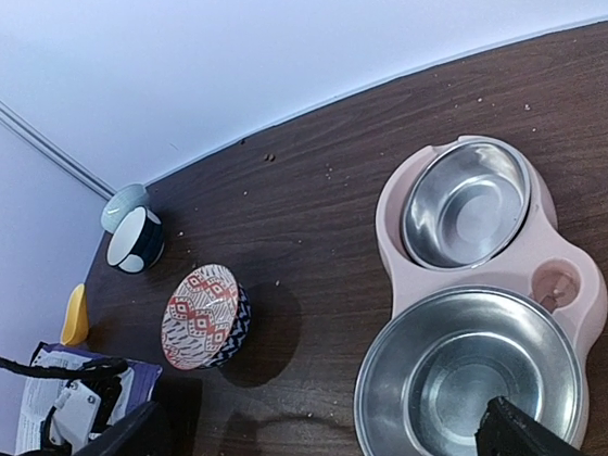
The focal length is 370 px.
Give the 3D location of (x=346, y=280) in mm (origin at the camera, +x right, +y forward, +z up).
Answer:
(41, 352, -51)

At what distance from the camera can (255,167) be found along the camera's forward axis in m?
0.554

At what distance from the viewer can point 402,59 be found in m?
0.473

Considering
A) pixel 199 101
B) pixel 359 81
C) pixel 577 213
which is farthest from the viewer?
pixel 199 101

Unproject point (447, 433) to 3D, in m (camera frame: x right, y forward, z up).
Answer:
(0.095, 0.206, -0.137)

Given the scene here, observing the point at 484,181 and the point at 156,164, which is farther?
the point at 156,164

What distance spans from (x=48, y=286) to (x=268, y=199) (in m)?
0.609

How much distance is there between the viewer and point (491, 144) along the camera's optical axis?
0.269 metres

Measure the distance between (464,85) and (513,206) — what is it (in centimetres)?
21.4

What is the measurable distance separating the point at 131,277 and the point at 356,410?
522 mm

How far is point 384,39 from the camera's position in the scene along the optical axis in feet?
1.493

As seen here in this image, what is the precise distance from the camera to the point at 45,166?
74.8 cm

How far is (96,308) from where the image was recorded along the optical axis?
0.640 meters

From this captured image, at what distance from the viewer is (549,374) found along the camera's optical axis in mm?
173

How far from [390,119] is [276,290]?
249 mm

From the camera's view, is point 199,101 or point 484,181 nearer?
point 484,181

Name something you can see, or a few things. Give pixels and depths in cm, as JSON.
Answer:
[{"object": "feeder", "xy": [569, 287], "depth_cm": 19.0}, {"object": "red-patterned bowl", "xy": [204, 318], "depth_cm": 37.7}]

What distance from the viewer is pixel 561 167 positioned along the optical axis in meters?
0.275
